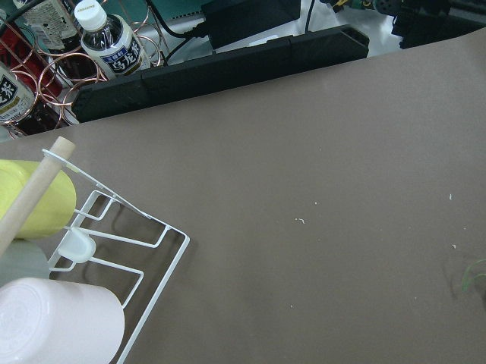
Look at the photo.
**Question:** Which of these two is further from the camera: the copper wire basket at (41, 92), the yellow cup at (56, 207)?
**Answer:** the copper wire basket

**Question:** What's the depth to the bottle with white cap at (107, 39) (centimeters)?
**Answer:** about 40.4 centimeters

